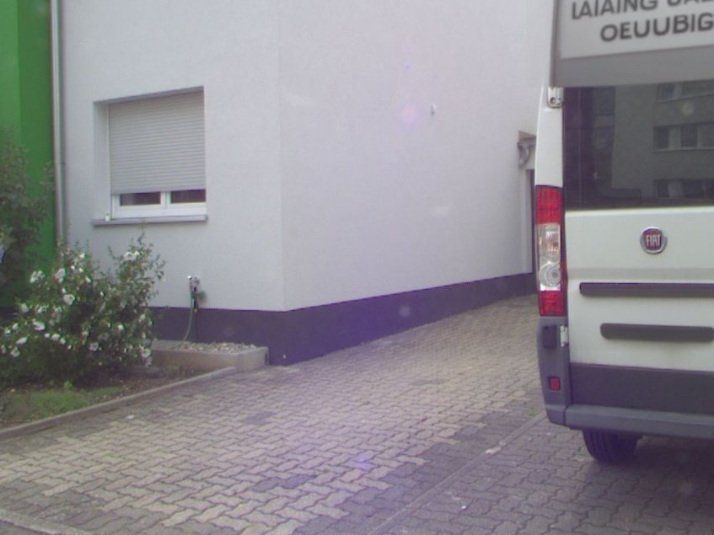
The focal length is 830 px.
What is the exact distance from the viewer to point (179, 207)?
9120mm

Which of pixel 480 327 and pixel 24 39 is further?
pixel 480 327

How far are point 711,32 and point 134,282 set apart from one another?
537 cm

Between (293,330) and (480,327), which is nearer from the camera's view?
(293,330)

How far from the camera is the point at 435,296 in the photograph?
10.8 meters

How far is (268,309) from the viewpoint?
8153 mm

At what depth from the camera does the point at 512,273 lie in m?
13.1

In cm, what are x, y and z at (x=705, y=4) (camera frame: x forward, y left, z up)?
(358, -154, 112)

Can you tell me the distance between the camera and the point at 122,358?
7.27 meters

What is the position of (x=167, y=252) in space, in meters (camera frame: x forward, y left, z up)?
(8.90, 2.02, 0.16)

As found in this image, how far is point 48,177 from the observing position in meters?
9.50

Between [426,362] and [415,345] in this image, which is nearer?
[426,362]

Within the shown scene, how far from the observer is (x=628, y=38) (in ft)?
12.4

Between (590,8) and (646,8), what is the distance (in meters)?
0.26

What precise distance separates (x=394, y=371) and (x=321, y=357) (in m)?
1.06

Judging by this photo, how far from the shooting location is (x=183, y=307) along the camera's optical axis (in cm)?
876

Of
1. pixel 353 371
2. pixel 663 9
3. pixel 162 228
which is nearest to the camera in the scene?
pixel 663 9

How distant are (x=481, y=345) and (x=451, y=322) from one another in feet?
5.97

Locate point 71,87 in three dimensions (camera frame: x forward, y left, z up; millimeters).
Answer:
(9568, 3296, 2006)

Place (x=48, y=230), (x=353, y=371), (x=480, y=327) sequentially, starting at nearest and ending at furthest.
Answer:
1. (x=353, y=371)
2. (x=48, y=230)
3. (x=480, y=327)

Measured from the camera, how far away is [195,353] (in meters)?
8.07

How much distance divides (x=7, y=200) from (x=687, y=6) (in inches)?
254

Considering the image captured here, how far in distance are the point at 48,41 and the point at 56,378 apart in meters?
4.10
